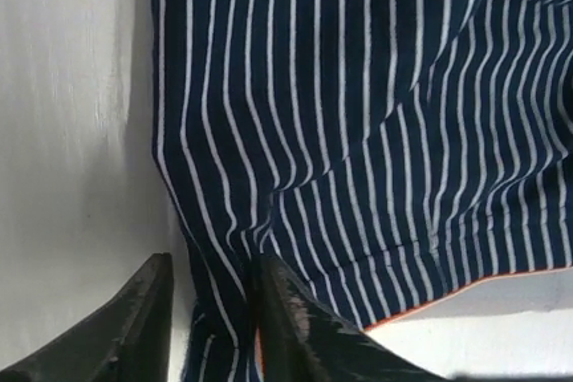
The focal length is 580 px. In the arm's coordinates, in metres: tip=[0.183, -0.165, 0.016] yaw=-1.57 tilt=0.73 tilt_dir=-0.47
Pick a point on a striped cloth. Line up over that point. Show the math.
Striped cloth: at (463, 52)
Where the gripper would land: (213, 265)
Error right in the picture ≈ 0.082 m
Error up in the picture ≈ 0.054 m
Picture right, in the arm's axes = (cos(yaw), sin(yaw)) = (cos(-1.57), sin(-1.57)) = (0.001, -1.000)
Picture up, in the arm's axes = (-sin(yaw), cos(yaw)) = (1.000, 0.001)
Move = error right × picture right + error up × picture up = 0.082 × (0.001, -1.000) + 0.054 × (1.000, 0.001) = (0.054, -0.082) m
Goal = tip + move = (0.183, -0.165) + (0.054, -0.082) = (0.237, -0.247) m
Distance to move = √(0.054² + (-0.082)²) = 0.098 m
Lined up before moving (within 0.02 m)? 0.098 ≥ 0.02, so no
